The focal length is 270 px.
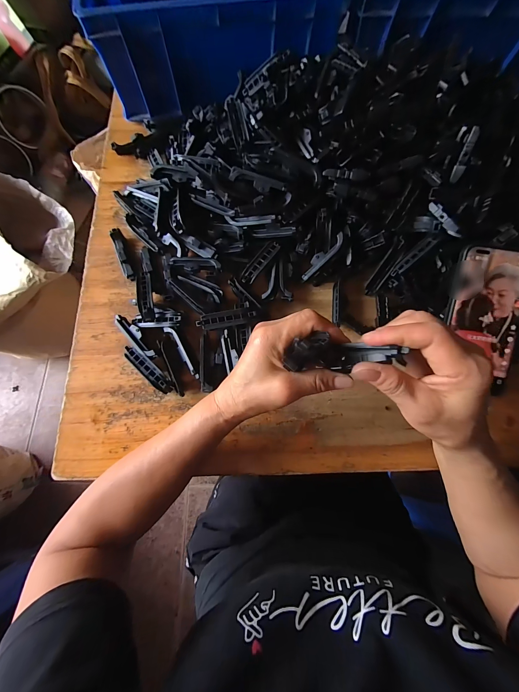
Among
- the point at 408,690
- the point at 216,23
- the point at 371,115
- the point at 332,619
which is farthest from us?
the point at 216,23

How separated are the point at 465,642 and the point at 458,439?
129mm

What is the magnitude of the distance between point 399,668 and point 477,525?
0.16m

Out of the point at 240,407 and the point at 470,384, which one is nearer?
the point at 470,384

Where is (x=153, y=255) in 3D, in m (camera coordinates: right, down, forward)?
(-0.145, -0.123, 0.361)

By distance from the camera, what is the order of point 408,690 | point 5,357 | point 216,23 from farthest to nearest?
point 5,357 → point 216,23 → point 408,690

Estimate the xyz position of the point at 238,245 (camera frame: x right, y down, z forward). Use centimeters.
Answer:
(-2.8, -13.1, 34.7)

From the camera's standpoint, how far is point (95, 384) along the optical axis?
0.32 meters

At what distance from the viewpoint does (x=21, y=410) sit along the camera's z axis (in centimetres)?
101.6

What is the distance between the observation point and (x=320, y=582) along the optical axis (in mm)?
234

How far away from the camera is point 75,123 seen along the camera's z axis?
101.5 centimetres

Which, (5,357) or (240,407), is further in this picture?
(5,357)

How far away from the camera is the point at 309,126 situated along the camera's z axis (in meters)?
0.31

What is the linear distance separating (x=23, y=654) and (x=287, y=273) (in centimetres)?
38.5

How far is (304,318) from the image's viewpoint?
20.9cm

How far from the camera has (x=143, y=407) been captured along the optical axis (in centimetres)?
31.3

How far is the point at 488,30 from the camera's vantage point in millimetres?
357

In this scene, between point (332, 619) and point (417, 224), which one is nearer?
point (332, 619)

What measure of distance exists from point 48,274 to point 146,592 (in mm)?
1020

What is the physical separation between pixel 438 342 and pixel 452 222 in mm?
195

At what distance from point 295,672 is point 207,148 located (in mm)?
492

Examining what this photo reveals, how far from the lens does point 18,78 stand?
903 mm

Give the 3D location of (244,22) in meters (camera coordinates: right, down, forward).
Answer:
(-0.019, -0.411, 0.337)
